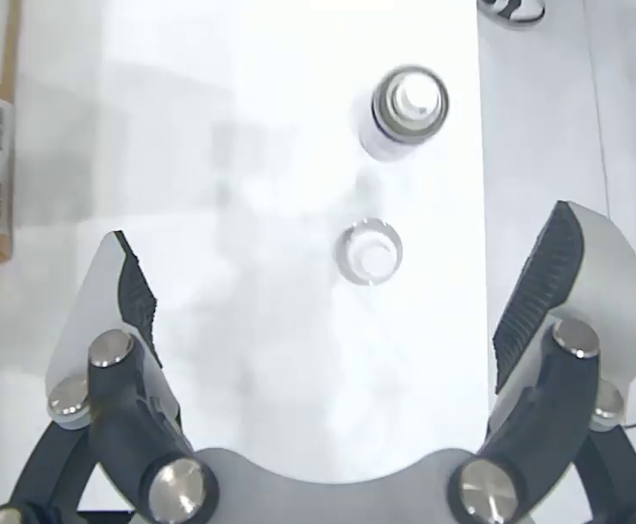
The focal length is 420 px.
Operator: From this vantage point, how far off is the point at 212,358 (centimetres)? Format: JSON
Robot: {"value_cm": 34.8}
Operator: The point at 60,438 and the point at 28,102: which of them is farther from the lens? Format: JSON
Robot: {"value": "point at 28,102"}
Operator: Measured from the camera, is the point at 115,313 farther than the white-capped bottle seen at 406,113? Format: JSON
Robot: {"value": false}
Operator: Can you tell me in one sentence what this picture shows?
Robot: A two-fingered gripper is held above a white table with a small clear round container and a can-like bottle with a white top standing on it.
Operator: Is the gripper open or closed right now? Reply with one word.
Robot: Open
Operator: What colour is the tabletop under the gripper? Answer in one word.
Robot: White
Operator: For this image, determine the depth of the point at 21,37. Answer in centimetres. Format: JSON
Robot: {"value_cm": 30.8}
